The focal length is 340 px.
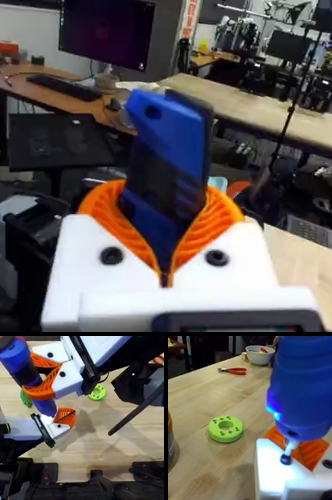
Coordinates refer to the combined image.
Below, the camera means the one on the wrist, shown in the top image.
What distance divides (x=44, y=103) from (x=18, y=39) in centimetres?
100.2

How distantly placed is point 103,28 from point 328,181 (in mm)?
1651

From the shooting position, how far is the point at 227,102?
7.506 ft

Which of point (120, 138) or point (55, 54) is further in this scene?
point (55, 54)

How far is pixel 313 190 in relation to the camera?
219.8 centimetres

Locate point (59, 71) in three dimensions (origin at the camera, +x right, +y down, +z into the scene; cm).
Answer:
(-67.3, -59.8, 210.4)

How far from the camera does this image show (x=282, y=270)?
71.0cm

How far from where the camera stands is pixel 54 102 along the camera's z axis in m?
1.59

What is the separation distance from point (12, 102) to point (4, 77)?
0.51 metres

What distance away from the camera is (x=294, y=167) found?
2598 millimetres

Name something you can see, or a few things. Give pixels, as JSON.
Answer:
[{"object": "screwdriver", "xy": [166, 175]}]

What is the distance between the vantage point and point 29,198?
0.41 m

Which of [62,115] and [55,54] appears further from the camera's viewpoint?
[55,54]

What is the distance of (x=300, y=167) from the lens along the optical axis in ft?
8.44

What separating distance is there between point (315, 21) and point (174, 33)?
2918mm

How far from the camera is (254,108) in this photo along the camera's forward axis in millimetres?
2278

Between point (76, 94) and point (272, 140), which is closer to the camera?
point (76, 94)

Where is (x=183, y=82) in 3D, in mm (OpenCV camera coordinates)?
(135, -636, 2561)
